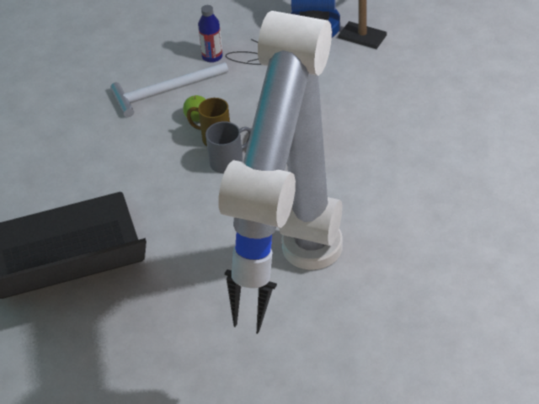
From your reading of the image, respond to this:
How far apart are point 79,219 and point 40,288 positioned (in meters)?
0.205

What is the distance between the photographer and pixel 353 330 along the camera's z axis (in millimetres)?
2643

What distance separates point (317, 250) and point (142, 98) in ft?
2.281

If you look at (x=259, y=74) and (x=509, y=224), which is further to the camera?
(x=259, y=74)

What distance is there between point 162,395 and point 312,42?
2.564 ft

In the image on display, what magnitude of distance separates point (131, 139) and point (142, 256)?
42.7cm

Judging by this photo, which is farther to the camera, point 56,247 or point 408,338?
point 56,247

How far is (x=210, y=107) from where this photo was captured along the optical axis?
3040mm

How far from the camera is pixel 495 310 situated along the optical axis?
8.719 ft

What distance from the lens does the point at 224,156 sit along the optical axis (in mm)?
2944

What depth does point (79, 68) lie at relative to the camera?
328.1 centimetres

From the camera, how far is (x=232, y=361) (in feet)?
8.546

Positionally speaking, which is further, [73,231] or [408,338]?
[73,231]

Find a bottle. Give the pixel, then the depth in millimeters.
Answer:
(210, 35), 3205 millimeters

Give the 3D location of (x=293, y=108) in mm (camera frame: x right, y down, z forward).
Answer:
(43, -167, 2286)

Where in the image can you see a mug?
(225, 145)

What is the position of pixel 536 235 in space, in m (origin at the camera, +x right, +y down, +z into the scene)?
(0.586, 0.073, 2.797)

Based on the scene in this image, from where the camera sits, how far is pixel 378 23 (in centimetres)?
334.1

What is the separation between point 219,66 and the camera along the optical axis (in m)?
3.217
